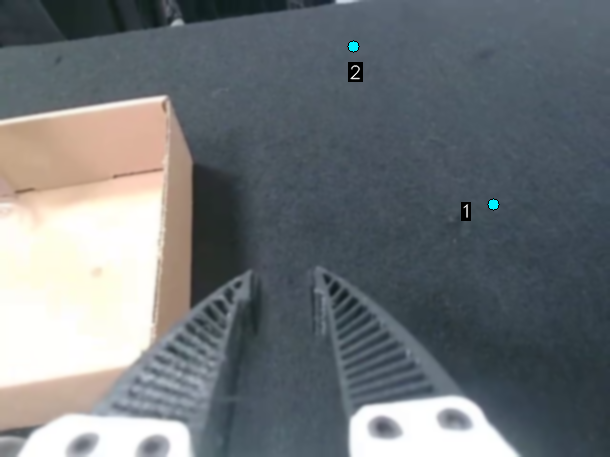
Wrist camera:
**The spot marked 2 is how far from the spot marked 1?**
Best guess: 178 mm.

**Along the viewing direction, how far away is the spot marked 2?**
I'd say 344 mm.

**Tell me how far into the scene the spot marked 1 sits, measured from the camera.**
Approximately 243 mm.

